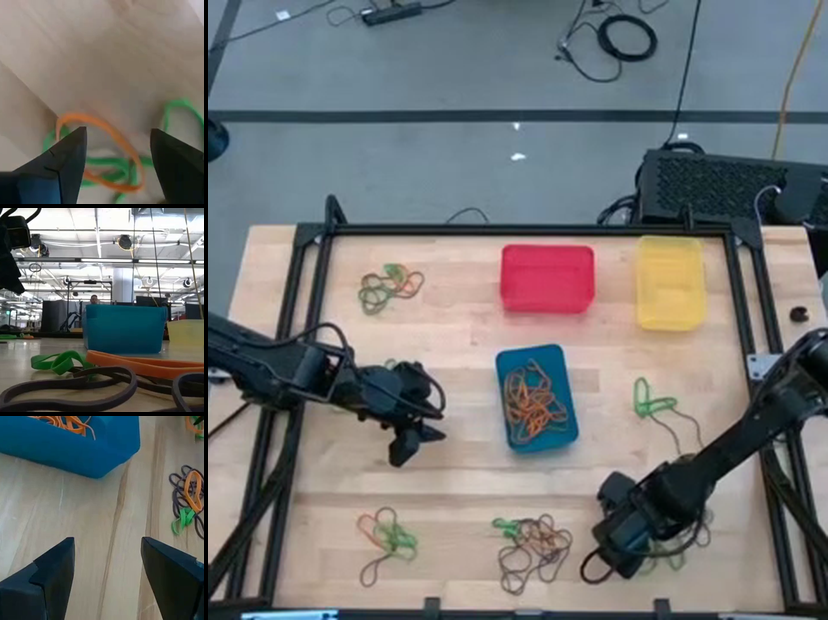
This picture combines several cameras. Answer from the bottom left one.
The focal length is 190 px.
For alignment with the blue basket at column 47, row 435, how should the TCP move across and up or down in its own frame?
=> 4.9 cm to the left / 6.3 cm up
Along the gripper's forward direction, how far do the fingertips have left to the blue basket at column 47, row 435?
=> About 9.0 cm
